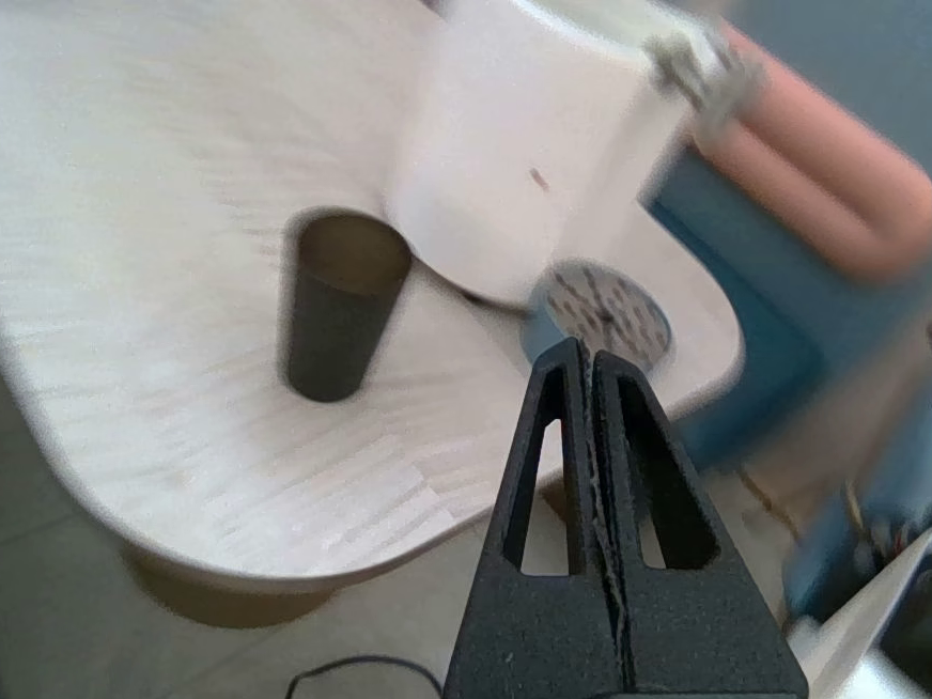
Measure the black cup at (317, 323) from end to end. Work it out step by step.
Actual span ≈ 12.9 cm
Edge pixels: (291, 387), (364, 214)
Span in pixels = √((364 − 291)² + (387 − 214)²) = 188 px
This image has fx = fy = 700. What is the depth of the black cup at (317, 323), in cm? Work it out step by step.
Depth = focal length × actual span / span in pixels = 700 × 12.9 / 188 = 48.0 cm
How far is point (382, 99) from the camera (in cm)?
80.2
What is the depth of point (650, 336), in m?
0.604
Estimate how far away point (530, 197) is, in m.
0.533
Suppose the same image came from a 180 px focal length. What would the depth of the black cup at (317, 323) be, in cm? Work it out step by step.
Depth = focal length × actual span / span in pixels = 180 × 12.9 / 188 = 12.4 cm
